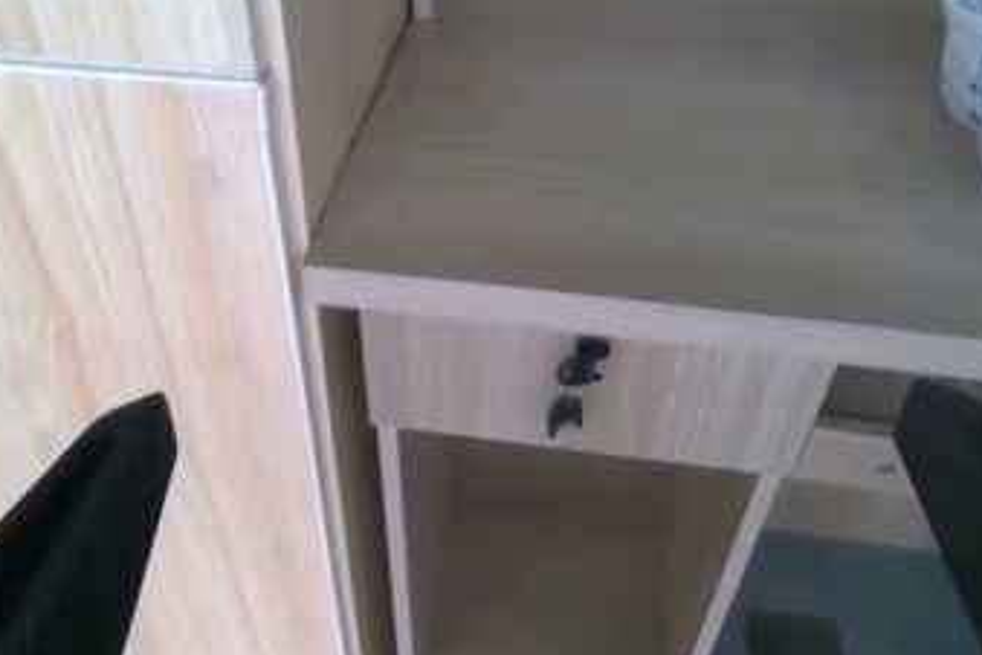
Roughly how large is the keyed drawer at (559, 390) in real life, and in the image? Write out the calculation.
True span ≈ 28.6 cm
Edges: (366, 370), (812, 418)
Span in pixels = √((812 - 366)² + (418 - 370)²) = 449 px
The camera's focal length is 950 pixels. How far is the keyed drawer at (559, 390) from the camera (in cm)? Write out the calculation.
Distance = focal length × true span / span in pixels = 950 × 28.6 / 449 = 60.5 cm
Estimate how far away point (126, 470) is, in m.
0.113
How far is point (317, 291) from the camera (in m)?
0.560
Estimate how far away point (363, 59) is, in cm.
62.9
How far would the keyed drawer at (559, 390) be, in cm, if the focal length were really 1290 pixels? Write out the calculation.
Distance = focal length × true span / span in pixels = 1290 × 28.6 / 449 = 82.2 cm
